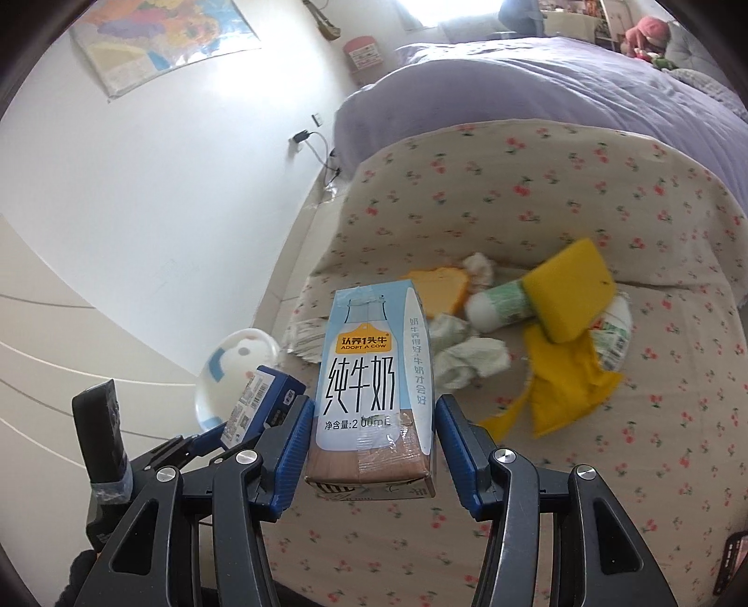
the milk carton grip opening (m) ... 0.050
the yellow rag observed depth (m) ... 0.168
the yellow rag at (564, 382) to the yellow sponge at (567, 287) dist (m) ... 0.070
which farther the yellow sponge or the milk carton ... yellow sponge
